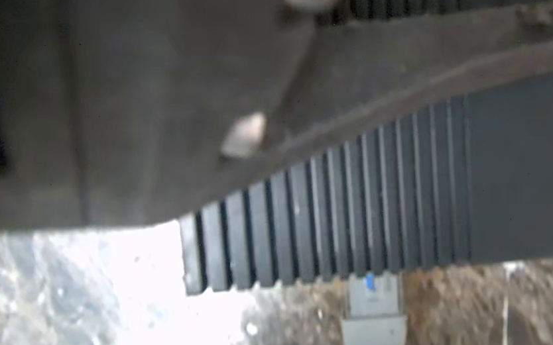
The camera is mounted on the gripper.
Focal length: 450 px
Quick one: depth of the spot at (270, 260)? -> 8.5 centimeters
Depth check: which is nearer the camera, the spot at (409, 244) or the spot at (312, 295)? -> The spot at (409, 244)
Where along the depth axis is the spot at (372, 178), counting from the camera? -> 7.8 centimeters
